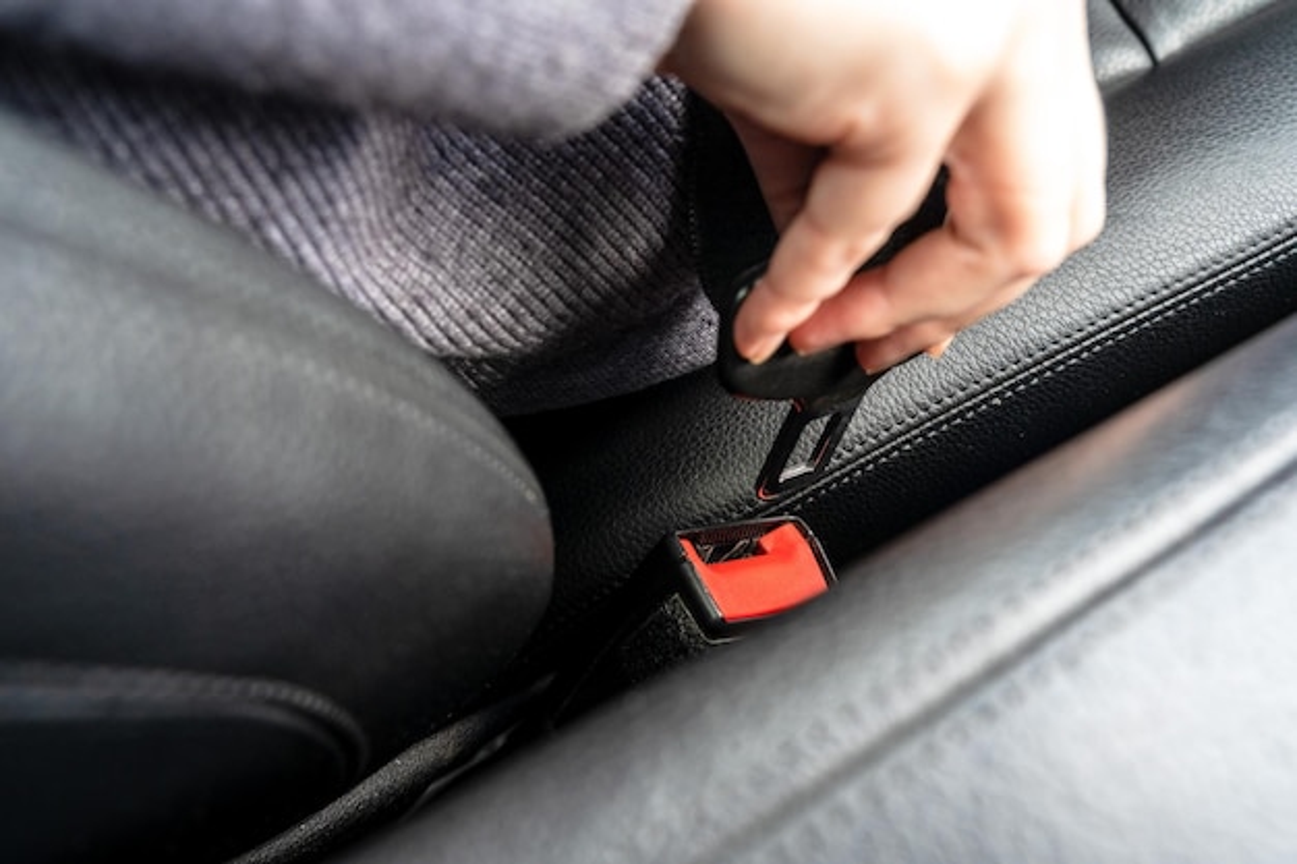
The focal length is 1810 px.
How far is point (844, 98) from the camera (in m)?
0.371
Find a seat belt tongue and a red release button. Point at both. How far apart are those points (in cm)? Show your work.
Seat belt tongue: pixel (800, 386), depth ≈ 45.9 cm
Red release button: pixel (763, 577), depth ≈ 50.0 cm
Gap across the image ≈ 5.2 cm
Depth gap = 50.0 − 45.9 = 4.1 cm
Straight-line distance = √(gap across the image² + depth gap²) = √(5.2² + 4.1²) = 6.6 cm
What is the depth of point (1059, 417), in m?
0.540
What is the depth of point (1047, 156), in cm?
39.3
